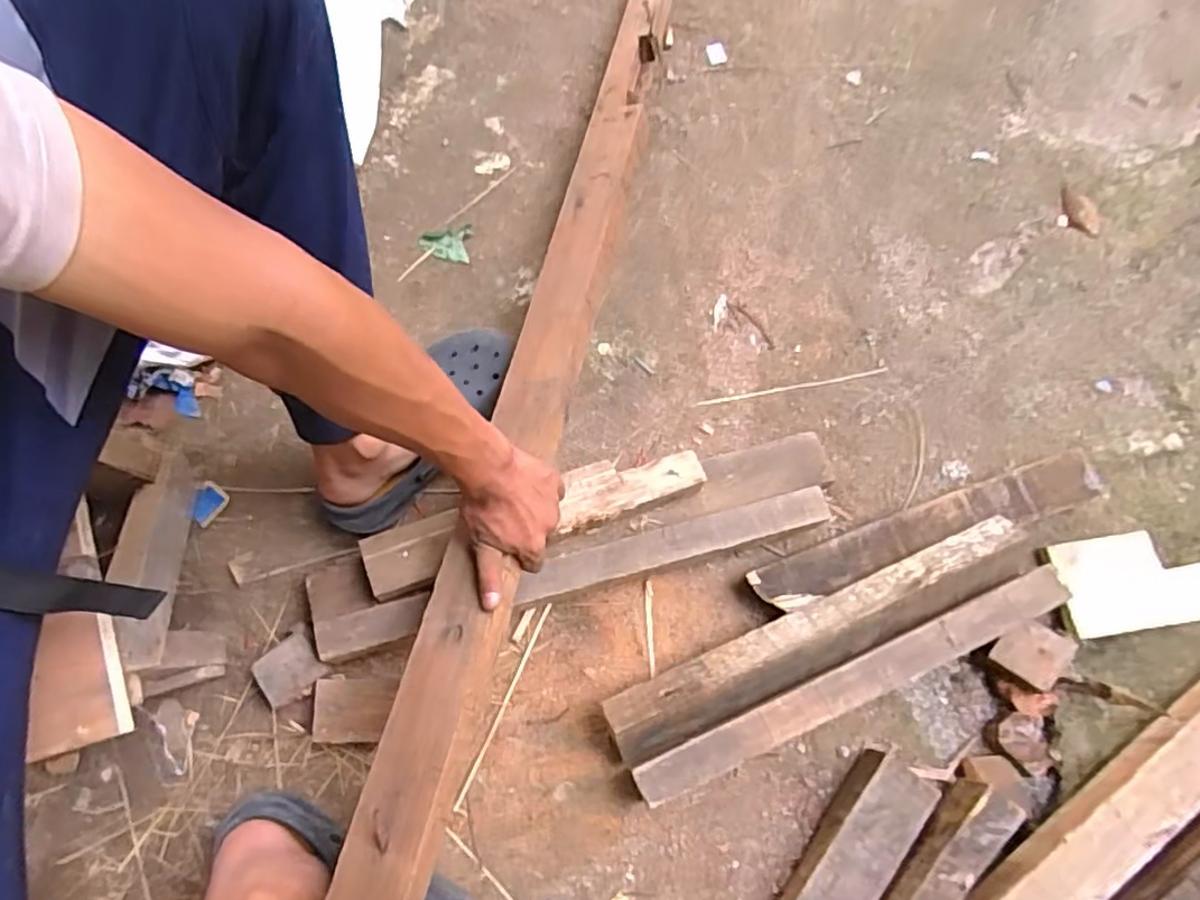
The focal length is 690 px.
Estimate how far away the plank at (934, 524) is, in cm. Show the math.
Edges: (756, 594), (1095, 472)
True span ≈ 37.5 cm
Span in the image = √((1095 - 756)² + (594 - 472)²) = 360 px
Depth = focal length · true span / span in the image = 690 · 37.5 / 360 = 71.9 cm
